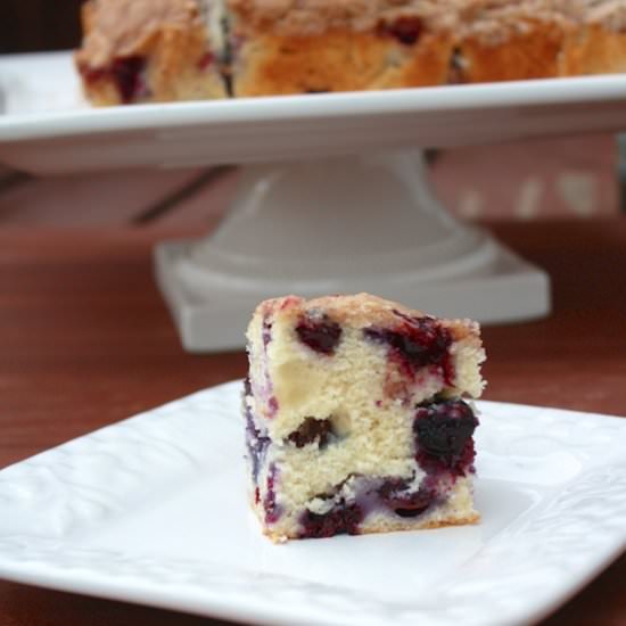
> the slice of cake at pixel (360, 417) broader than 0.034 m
yes
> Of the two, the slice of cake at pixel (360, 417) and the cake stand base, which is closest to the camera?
the slice of cake
